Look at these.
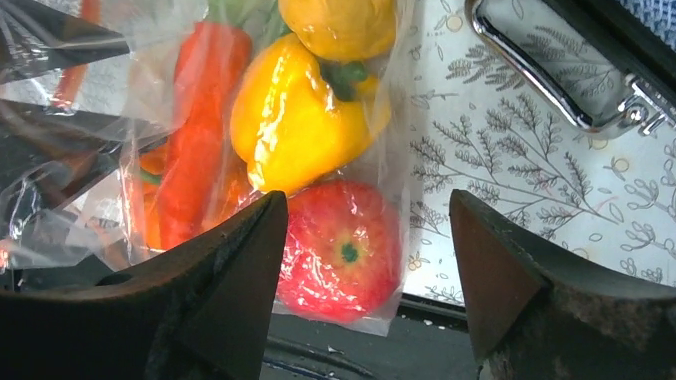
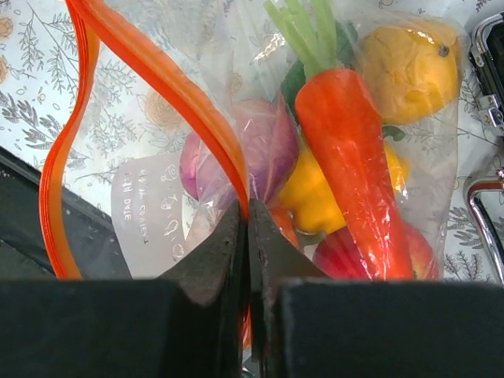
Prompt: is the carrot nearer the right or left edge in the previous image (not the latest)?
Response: Left.

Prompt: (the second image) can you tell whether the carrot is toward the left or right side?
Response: Right.

